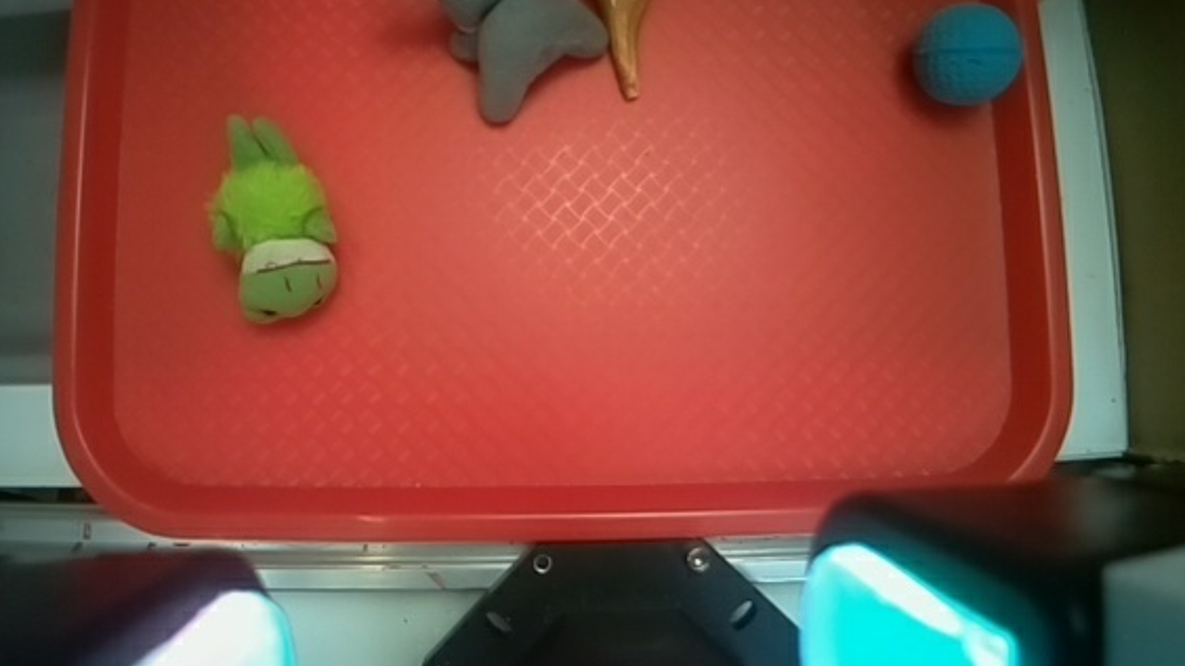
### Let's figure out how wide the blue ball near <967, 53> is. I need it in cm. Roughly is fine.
Around 4 cm, I'd say.

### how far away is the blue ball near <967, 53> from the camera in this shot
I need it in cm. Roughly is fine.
Somewhere near 25 cm.

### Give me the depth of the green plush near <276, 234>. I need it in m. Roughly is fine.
I'd estimate 0.25 m.

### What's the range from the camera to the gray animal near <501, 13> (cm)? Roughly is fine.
It's about 25 cm away.

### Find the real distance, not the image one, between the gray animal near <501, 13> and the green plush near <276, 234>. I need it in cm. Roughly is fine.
Somewhere around 11 cm.

